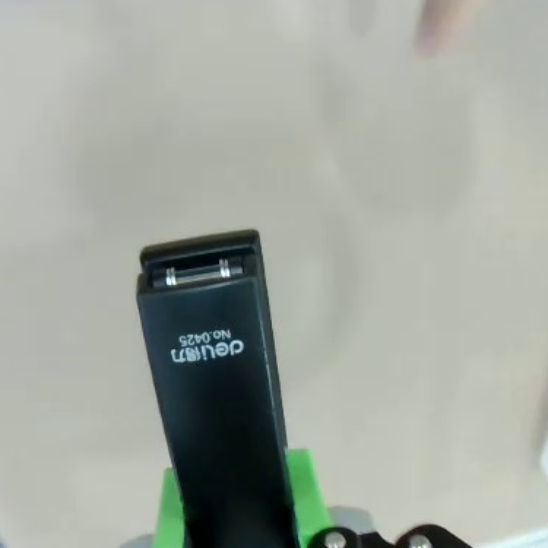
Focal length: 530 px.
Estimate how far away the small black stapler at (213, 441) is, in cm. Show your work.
Actual size ≈ 2.6 cm
Edge pixels: (169, 448), (285, 430)
Size in pixels = √((285 − 169)² + (448 − 430)²) = 117 px
Depth = focal length × actual size / size in pixels = 530 × 2.6 / 117 = 11.8 cm
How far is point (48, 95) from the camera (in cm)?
23.7
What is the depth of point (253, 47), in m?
0.231
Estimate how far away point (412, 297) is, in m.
0.301
